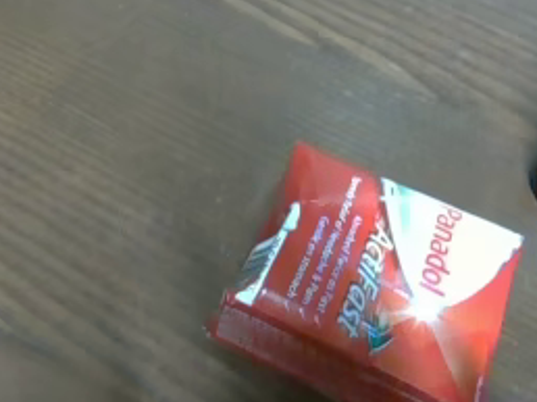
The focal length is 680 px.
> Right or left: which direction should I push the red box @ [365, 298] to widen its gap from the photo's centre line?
right
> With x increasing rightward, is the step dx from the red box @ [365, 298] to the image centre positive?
no
